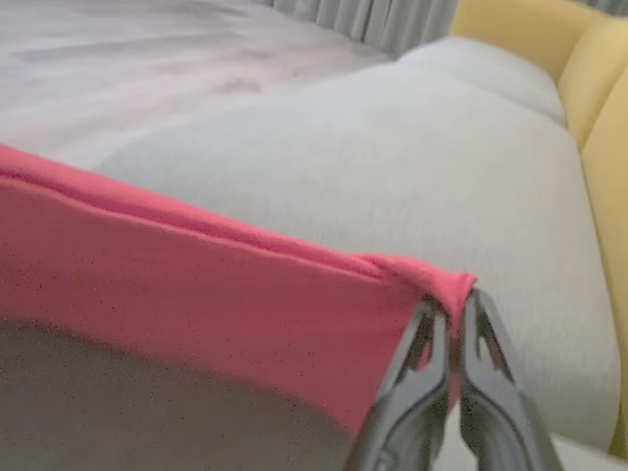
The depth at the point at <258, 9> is 340 cm.
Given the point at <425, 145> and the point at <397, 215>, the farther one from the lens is the point at <425, 145>.
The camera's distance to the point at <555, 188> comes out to 73 cm.
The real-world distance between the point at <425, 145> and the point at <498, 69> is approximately 114 cm.
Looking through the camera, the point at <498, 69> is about 165 cm away.
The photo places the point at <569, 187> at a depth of 78 cm.
